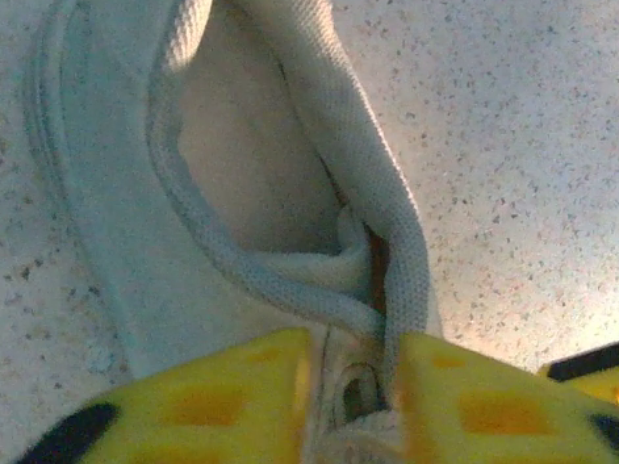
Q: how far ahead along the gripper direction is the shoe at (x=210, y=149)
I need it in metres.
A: I'd say 0.080 m.
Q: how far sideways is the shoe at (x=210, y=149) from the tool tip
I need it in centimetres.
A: 4.6 cm to the left, more or less.
